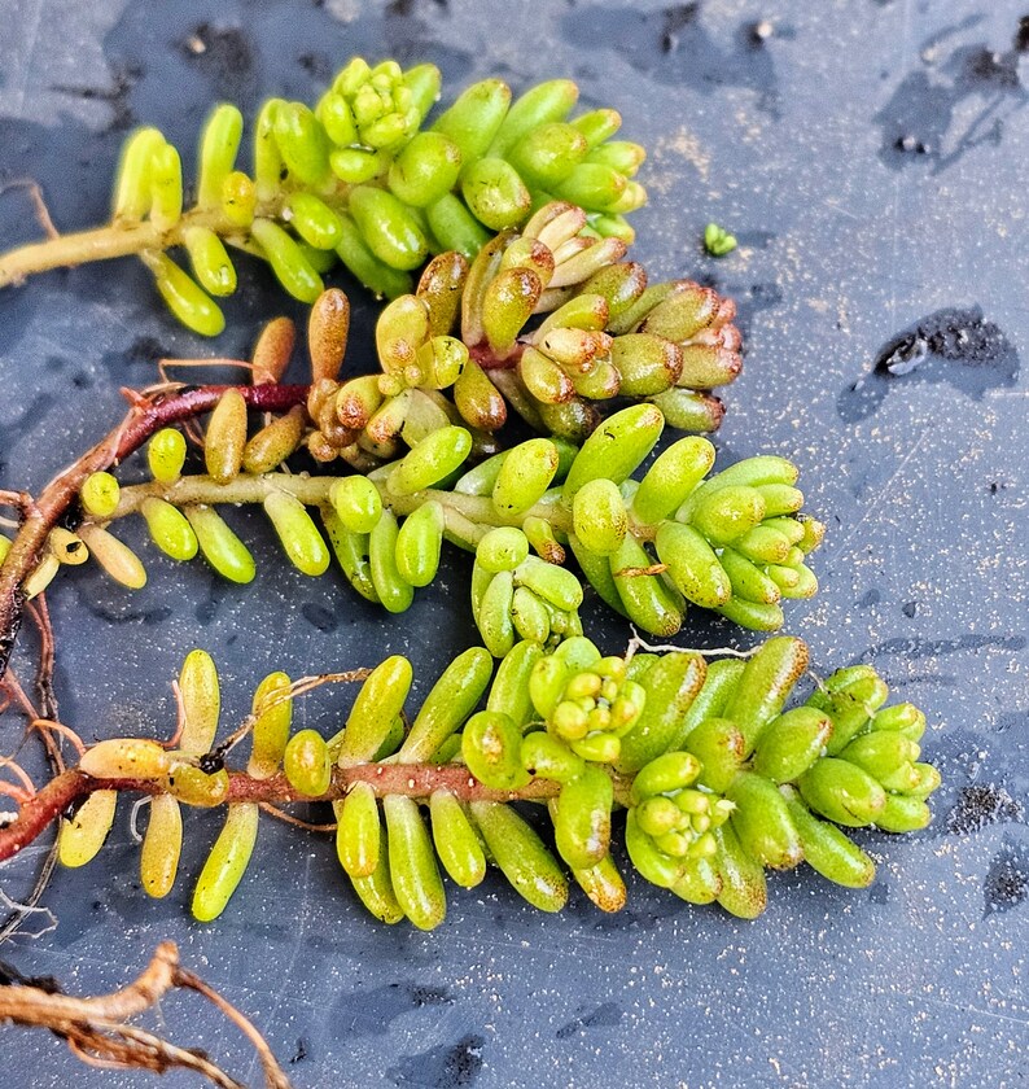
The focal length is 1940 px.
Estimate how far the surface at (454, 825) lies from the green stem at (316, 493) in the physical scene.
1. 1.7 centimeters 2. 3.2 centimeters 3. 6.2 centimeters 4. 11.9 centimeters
2.
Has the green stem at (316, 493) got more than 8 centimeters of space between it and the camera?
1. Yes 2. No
1.
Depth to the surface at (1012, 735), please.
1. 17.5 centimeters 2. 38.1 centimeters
1.
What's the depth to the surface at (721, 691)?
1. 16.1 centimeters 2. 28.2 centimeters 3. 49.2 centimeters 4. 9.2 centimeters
1.
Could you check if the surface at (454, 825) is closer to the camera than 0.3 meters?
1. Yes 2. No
1.
